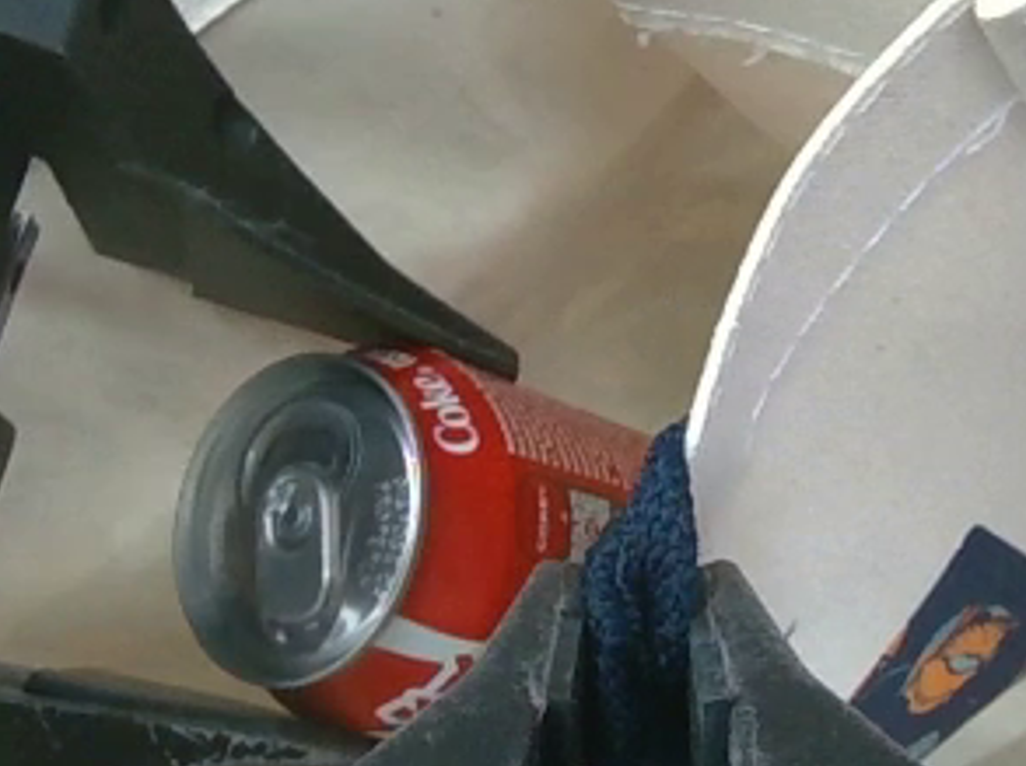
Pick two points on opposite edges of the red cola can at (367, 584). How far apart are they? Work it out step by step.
Physical span ≈ 6.1 cm
Endpoints: (315, 715), (457, 361)
Span in the image = √((457 - 315)² + (715 - 361)²) = 381 px
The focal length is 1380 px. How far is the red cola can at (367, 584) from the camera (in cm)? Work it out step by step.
Depth = focal length × physical span / span in the image = 1380 × 6.1 / 381 = 22.1 cm
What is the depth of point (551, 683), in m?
0.108
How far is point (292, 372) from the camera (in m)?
0.228
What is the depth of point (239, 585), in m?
0.224
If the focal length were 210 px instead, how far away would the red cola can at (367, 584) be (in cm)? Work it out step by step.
Depth = focal length × physical span / span in the image = 210 × 6.1 / 381 = 3.4 cm
